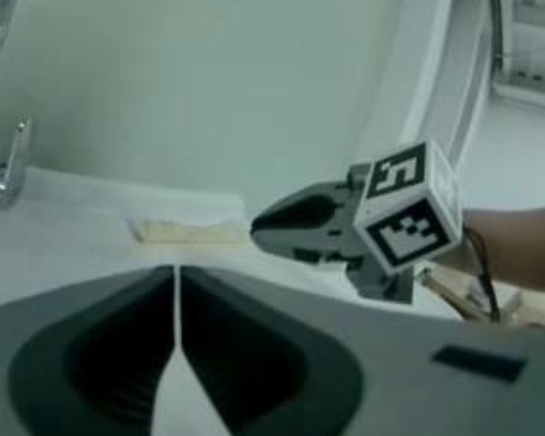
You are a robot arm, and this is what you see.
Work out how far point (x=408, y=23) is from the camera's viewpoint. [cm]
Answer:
approx. 111.7 cm
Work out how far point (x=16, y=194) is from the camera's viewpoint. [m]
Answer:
approx. 0.215 m
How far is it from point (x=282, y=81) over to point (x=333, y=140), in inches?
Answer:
approx. 16.4 in
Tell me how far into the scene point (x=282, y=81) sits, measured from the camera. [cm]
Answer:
approx. 74.0 cm
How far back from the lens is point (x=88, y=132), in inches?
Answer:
approx. 17.1 in
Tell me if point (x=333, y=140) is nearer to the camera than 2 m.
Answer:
yes
